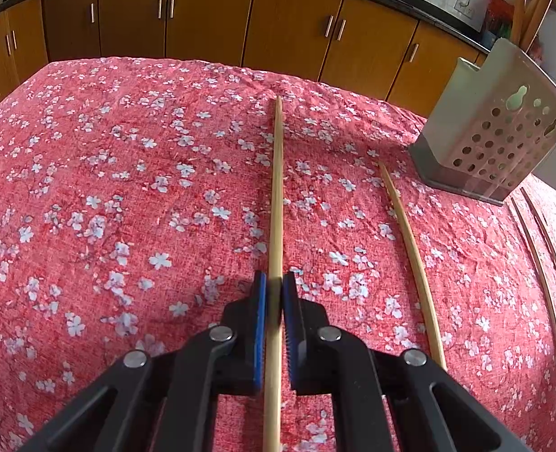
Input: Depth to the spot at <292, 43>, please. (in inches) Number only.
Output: 41
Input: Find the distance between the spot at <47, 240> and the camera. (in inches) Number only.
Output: 4
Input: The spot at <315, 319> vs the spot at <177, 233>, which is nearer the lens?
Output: spot at <315, 319>
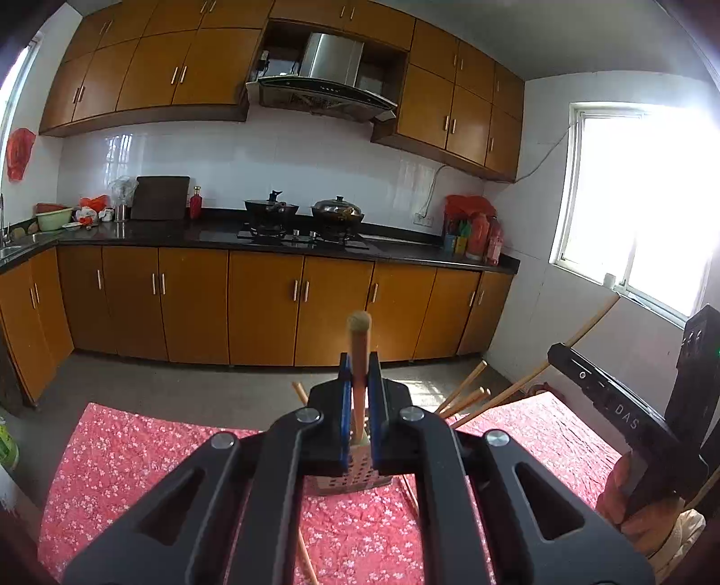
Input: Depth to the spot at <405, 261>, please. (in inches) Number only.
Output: 60
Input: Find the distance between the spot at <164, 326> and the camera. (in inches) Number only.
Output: 47
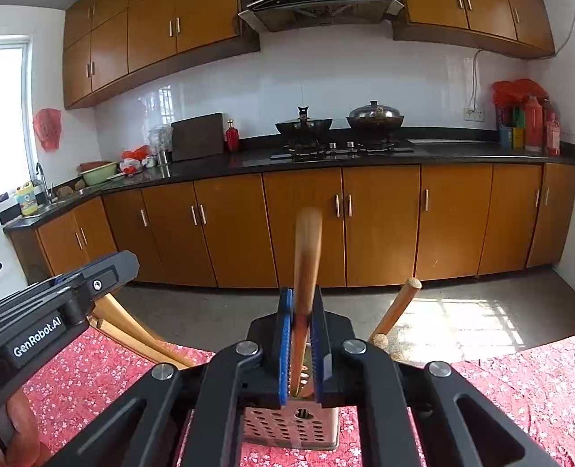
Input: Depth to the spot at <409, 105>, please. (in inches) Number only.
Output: 59
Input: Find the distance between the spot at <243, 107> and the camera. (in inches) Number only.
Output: 67
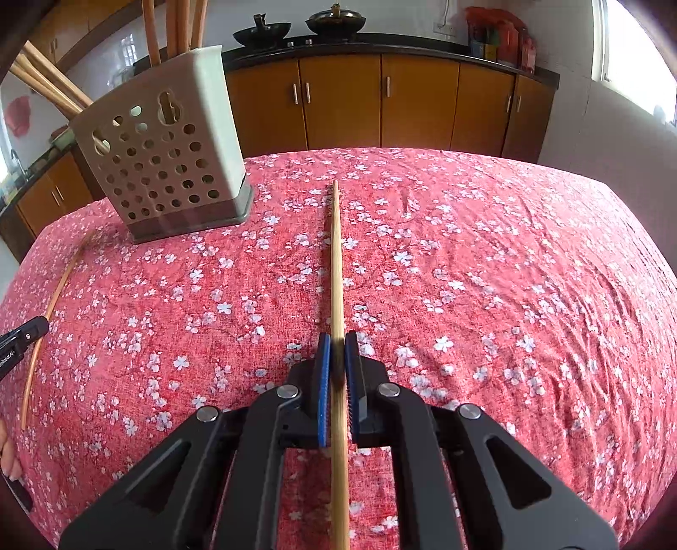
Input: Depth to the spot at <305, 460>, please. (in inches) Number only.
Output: 4
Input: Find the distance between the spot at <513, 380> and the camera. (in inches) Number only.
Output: 4
